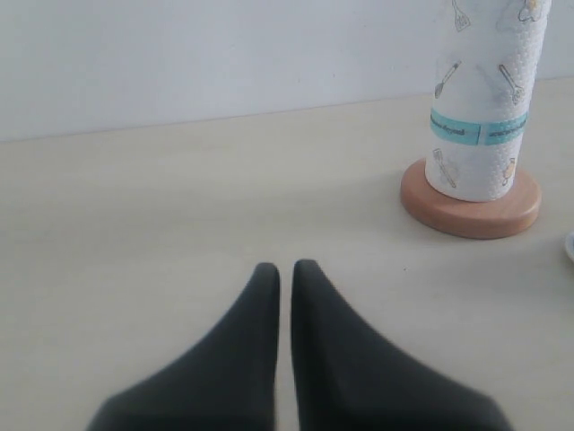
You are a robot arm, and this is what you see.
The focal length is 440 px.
From the viewpoint of this shot, is the surface at (258,134) under 80 centimeters away? Reply YES or NO. -> YES
From the viewpoint of this shot, is the surface at (133,228) under 30 centimeters away? Reply YES or NO. -> NO
From the viewpoint of this shot, is the surface at (502,111) under 20 centimeters away? Reply YES or NO. -> NO
From the viewpoint of this shot, is the surface at (568,16) under 40 centimeters away? Reply YES or NO. -> NO
From the viewpoint of this shot, is the surface at (490,281) under 23 centimeters away? Reply YES or NO. -> NO
